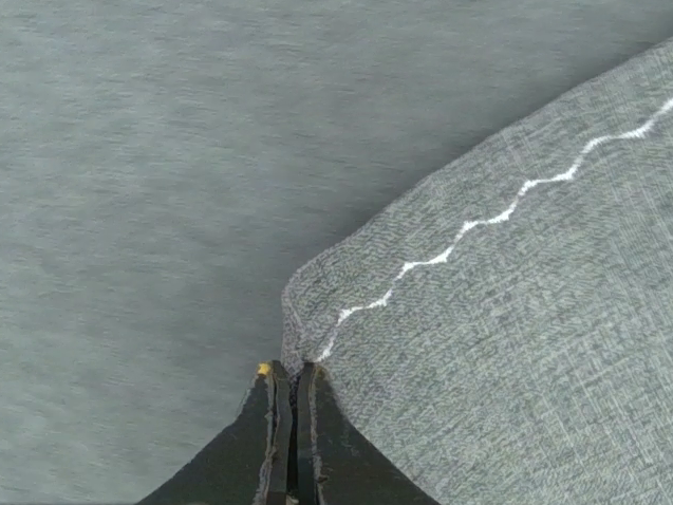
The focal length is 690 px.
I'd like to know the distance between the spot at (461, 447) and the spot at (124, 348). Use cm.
Estimated: 11.3 centimeters.
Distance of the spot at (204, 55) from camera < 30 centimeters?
Yes.
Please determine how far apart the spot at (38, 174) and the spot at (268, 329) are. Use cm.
Straight line: 9.1 centimeters.
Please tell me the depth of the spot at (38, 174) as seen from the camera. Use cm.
About 22.1 centimeters from the camera.
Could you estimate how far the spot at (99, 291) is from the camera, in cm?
Its depth is about 22.1 centimeters.
